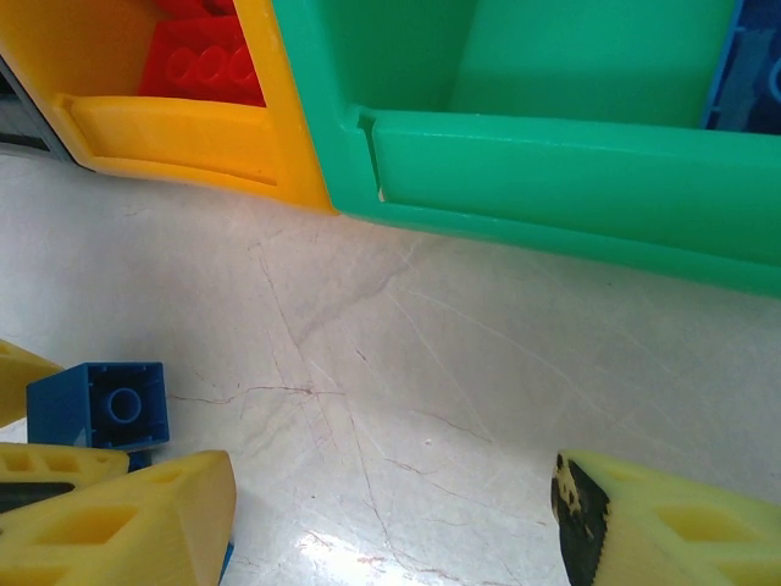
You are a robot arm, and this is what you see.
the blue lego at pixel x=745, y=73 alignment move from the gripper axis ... right 6.9 centimeters and up 7.0 centimeters
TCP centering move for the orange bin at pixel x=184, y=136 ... left 6.1 centimeters and up 5.2 centimeters
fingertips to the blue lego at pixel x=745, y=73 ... 10.4 centimeters
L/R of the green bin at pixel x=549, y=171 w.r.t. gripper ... right
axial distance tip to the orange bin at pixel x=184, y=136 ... 7.9 centimeters
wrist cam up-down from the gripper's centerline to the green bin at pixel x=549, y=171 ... up 5.4 centimeters
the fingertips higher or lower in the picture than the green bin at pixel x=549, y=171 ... lower
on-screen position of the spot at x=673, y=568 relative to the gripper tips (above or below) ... below
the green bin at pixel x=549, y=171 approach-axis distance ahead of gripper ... 2.3 centimeters
